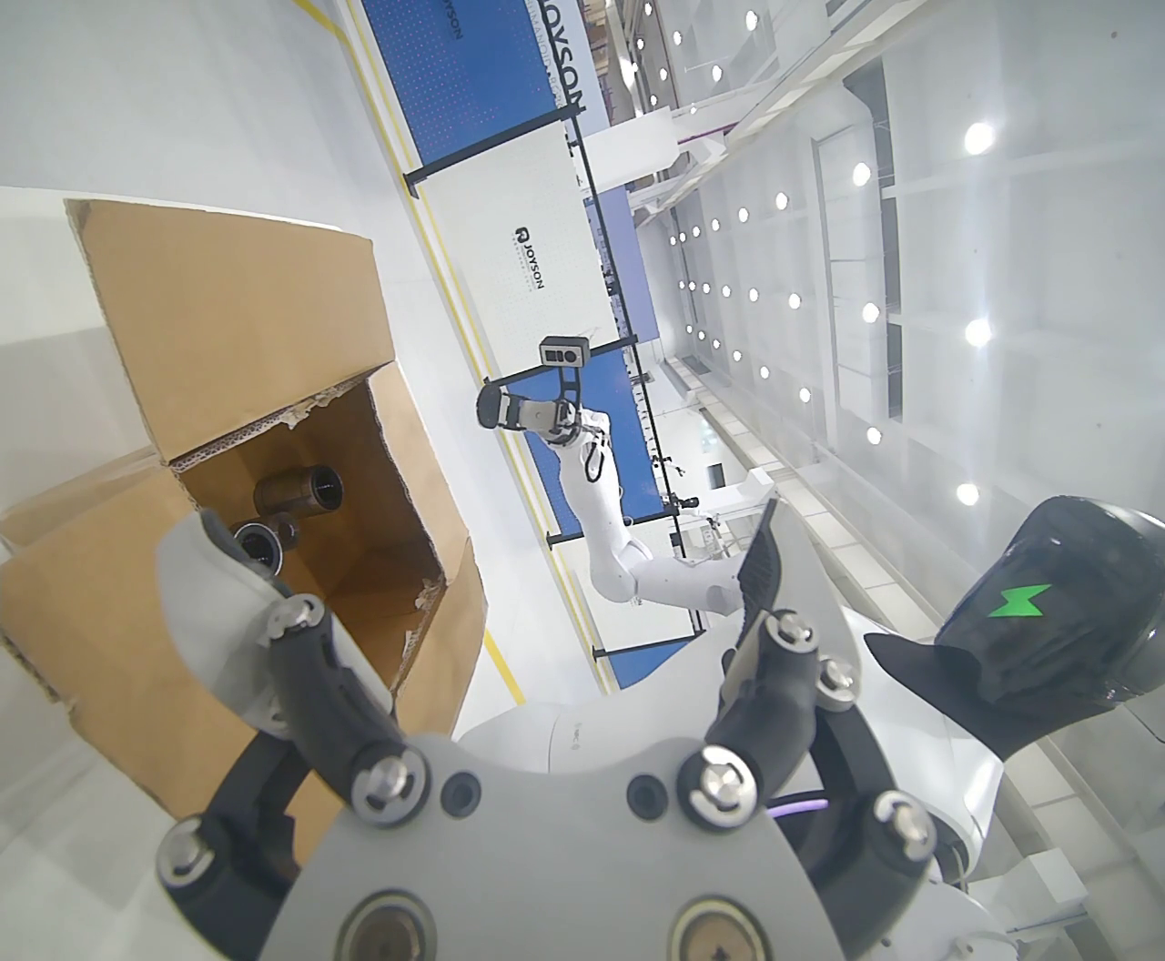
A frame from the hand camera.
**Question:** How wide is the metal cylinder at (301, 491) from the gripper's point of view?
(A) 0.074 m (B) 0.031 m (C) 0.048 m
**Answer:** C

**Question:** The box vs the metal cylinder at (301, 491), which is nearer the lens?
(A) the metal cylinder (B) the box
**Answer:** B

